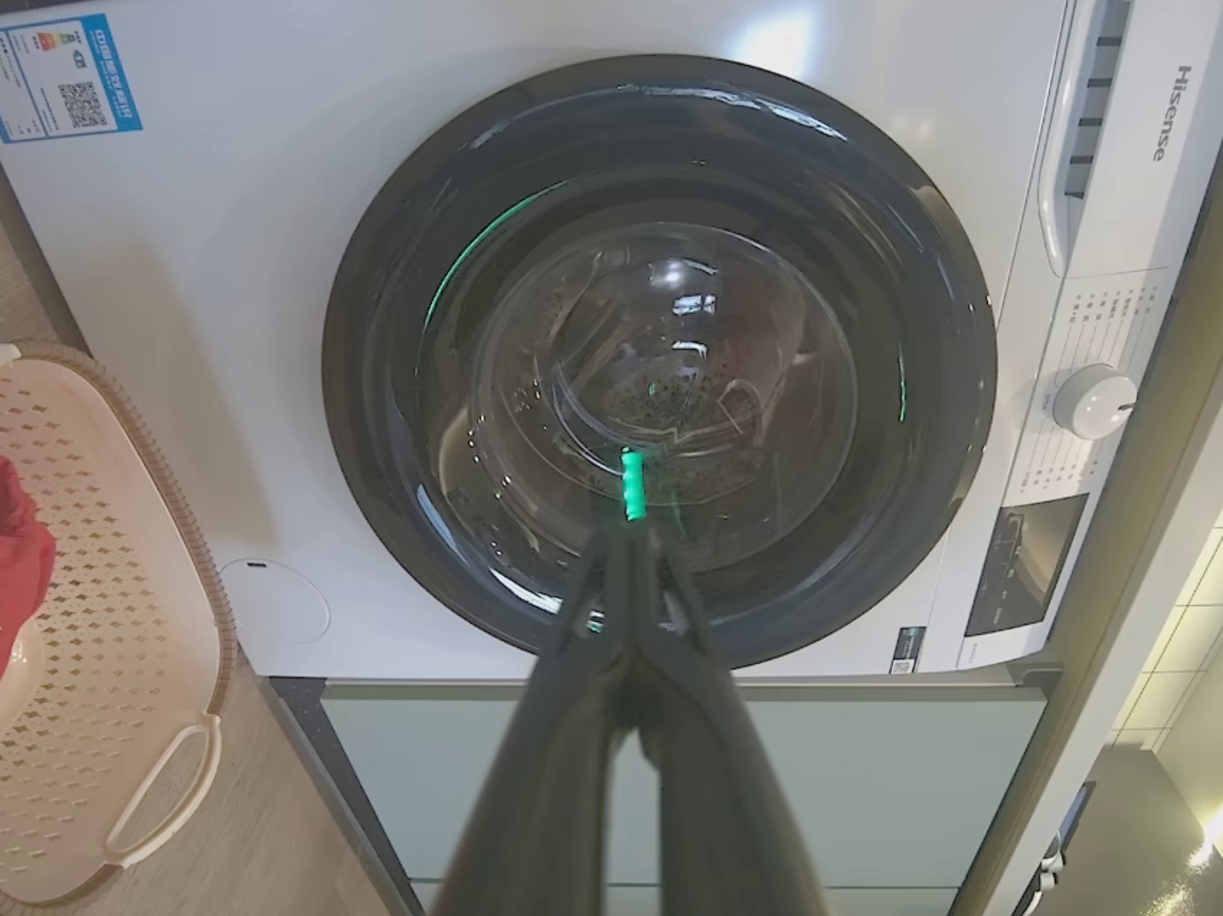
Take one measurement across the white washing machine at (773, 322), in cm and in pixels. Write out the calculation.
Physical span: about 81.1 cm
Endpoints: (79, 322), (1158, 322)
Span in pixels = 1158 - 79 = 1079 px
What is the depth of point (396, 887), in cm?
108.2
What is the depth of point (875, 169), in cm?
41.8
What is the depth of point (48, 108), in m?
0.47
